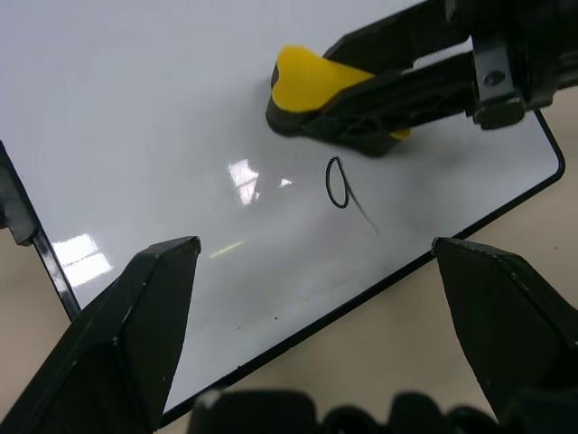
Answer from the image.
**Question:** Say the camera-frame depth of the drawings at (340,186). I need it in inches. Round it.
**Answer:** 7 inches

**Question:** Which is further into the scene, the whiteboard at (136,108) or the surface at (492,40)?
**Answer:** The whiteboard at (136,108)

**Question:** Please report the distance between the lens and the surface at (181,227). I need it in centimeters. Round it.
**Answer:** 16 centimeters

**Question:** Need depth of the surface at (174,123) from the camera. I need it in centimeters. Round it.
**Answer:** 16 centimeters

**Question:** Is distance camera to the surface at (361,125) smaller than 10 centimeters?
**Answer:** No

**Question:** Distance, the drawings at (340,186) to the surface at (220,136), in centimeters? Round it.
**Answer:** 6 centimeters

